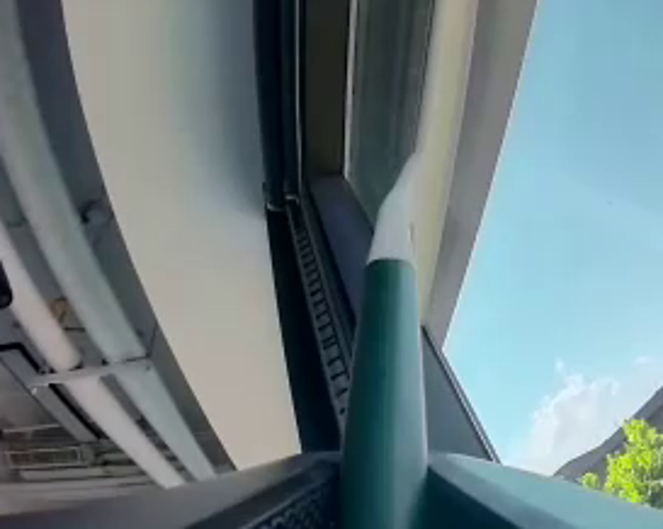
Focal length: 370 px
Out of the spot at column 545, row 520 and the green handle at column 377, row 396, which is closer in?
The spot at column 545, row 520
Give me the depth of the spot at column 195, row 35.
0.422 m
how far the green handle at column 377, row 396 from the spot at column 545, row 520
0.056 m
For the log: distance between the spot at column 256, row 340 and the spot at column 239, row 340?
0.036 m
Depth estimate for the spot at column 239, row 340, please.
0.777 m
